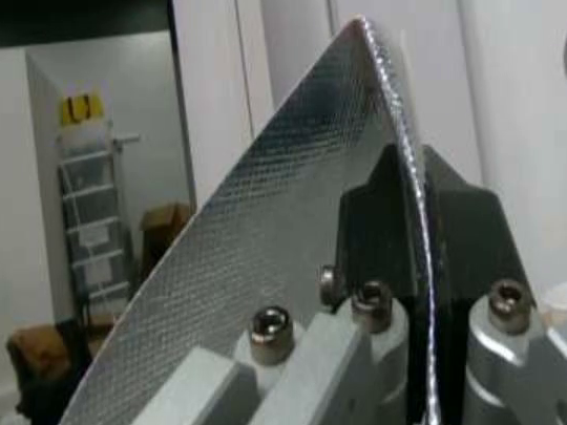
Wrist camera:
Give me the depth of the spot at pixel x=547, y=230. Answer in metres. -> 1.238 m
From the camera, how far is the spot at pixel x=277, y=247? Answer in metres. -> 0.181 m
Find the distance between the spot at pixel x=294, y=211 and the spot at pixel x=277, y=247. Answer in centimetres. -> 1.1 cm
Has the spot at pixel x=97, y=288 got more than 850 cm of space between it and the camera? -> Nope
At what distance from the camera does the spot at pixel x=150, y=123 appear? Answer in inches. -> 212.5 in
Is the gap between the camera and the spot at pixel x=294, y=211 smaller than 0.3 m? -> Yep
